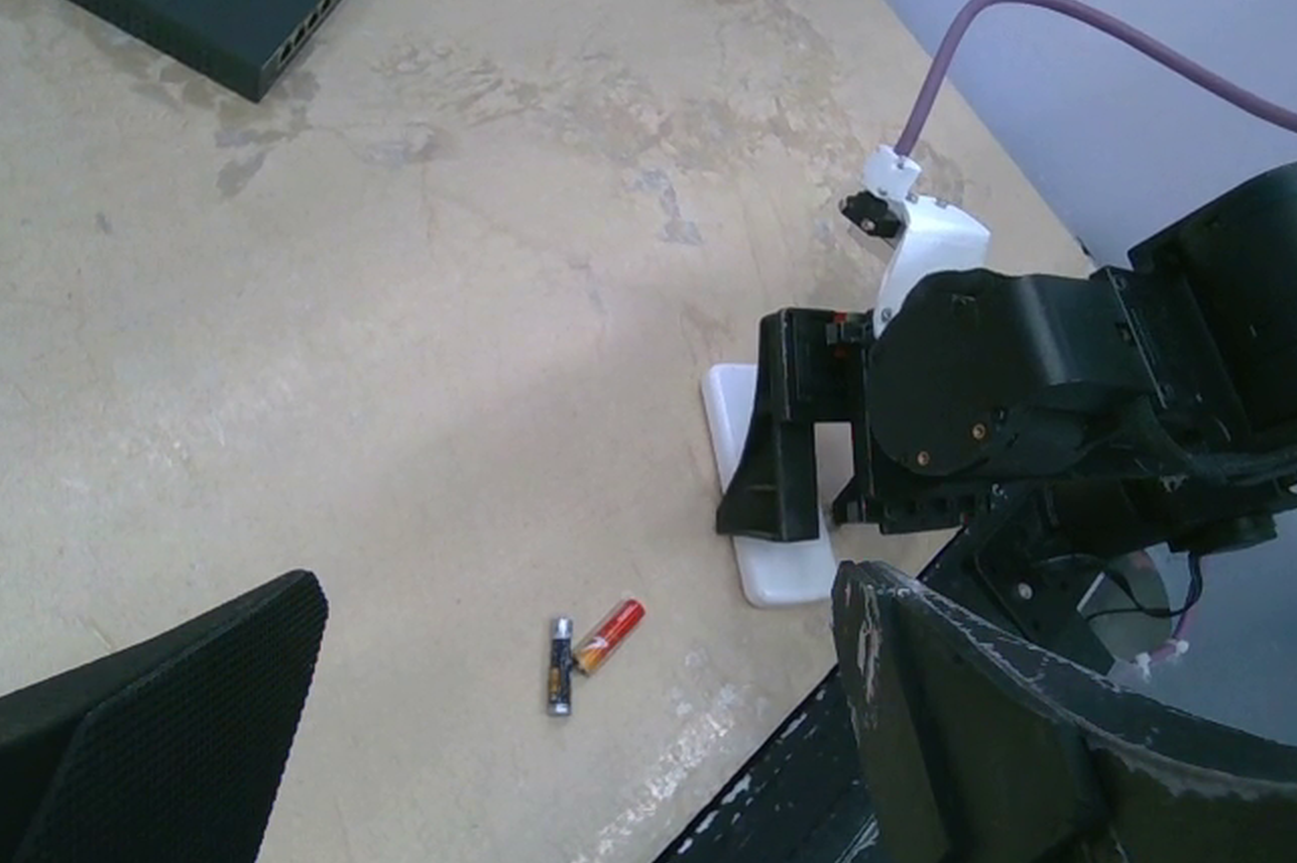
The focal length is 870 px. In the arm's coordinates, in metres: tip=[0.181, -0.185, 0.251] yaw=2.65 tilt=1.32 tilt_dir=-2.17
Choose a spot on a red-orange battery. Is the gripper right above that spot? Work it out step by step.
Red-orange battery: at (624, 618)
Where the gripper would land: (375, 738)
Offset right in the image ≈ 0.105 m
Offset up in the image ≈ 0.058 m
Image right, in the arm's axes = (cos(yaw), sin(yaw)) = (cos(2.65), sin(2.65)) = (-0.882, 0.472)
Image up, in the arm's axes = (-sin(yaw), cos(yaw)) = (-0.472, -0.882)
Move = offset right × image right + offset up × image up = 0.105 × (-0.882, 0.472) + 0.058 × (-0.472, -0.882) = (-0.120, -0.002) m
Goal = tip + move = (0.181, -0.185) + (-0.120, -0.002) = (0.061, -0.187) m
Length of the move = √((-0.120)² + (-0.002)²) = 0.120 m
Lined up (within 0.02 m)? 0.120 ≥ 0.02, so no
